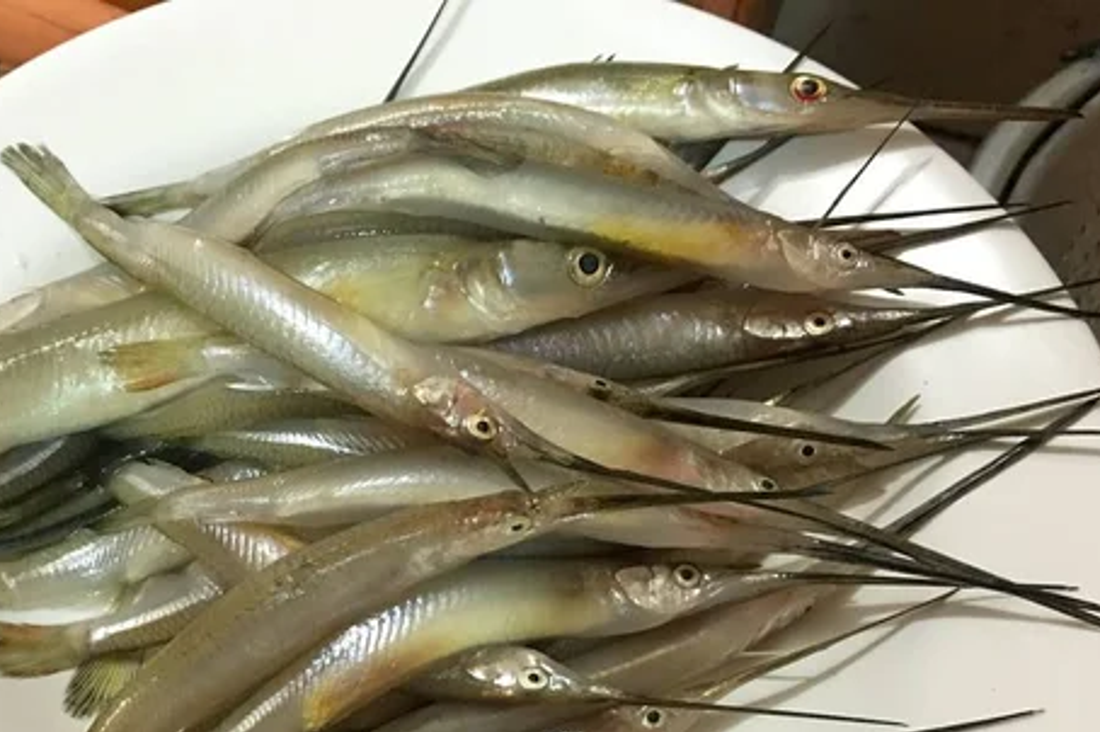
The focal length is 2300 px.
Measured across, the fish pectoral fin at pixel <153, 362> comes to 0.3 inches.
The estimate for the length of the fish pectoral fin at pixel <153, 362> is 0.7 inches.
